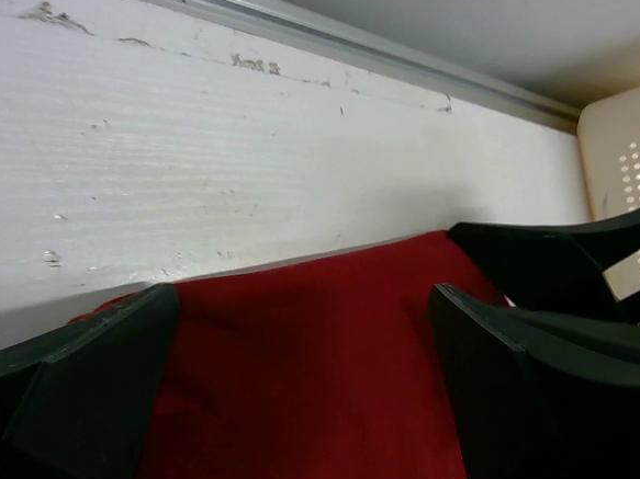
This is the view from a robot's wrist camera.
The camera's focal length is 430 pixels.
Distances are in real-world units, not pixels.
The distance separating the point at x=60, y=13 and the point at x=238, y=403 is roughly 5.6 inches.
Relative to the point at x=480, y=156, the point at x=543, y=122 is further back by 4.0 inches.
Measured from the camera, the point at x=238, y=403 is 5.8 inches away.
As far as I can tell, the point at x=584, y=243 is 9.5 inches from the camera.
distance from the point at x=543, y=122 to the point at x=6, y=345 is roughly 17.5 inches
